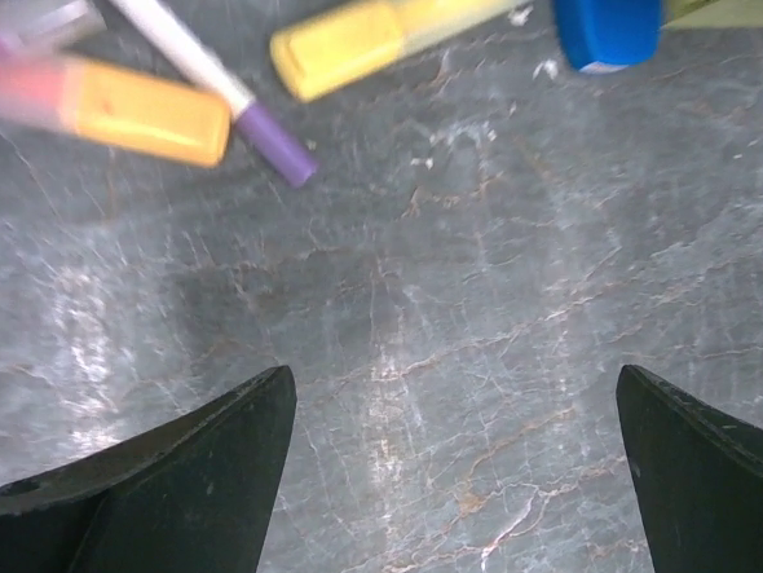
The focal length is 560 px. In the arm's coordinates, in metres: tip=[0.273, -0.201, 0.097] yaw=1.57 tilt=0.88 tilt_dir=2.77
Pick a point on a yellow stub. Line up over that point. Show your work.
Yellow stub: at (146, 115)
Going straight down, the gripper lands at: (370, 342)
Offset right in the image ≈ -0.076 m
Offset up in the image ≈ 0.078 m
Image right, in the arm's axes = (cos(yaw), sin(yaw)) = (cos(1.57), sin(1.57)) = (0.001, 1.000)
Image up, in the arm's axes = (-sin(yaw), cos(yaw)) = (-1.000, 0.001)
Move = offset right × image right + offset up × image up = -0.076 × (0.001, 1.000) + 0.078 × (-1.000, 0.001) = (-0.078, -0.076) m
Target = tip + move = (0.273, -0.201) + (-0.078, -0.076) = (0.195, -0.277) m
Length of the move = √((-0.078)² + (-0.076)²) = 0.109 m
Already lined up (within 0.02 m)? 0.109 ≥ 0.02, so no
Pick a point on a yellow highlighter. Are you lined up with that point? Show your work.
Yellow highlighter: at (330, 51)
Going straight down, the gripper lands at: (370, 342)
Offset right in the image ≈ -0.019 m
Offset up in the image ≈ 0.105 m
Image right, in the arm's axes = (cos(yaw), sin(yaw)) = (cos(1.57), sin(1.57)) = (0.001, 1.000)
Image up, in the arm's axes = (-sin(yaw), cos(yaw)) = (-1.000, 0.001)
Move = offset right × image right + offset up × image up = -0.019 × (0.001, 1.000) + 0.105 × (-1.000, 0.001) = (-0.105, -0.019) m
Target = tip + move = (0.273, -0.201) + (-0.105, -0.019) = (0.168, -0.220) m
Length of the move = √((-0.105)² + (-0.019)²) = 0.107 m
Lined up (within 0.02 m)? 0.107 ≥ 0.02, so no
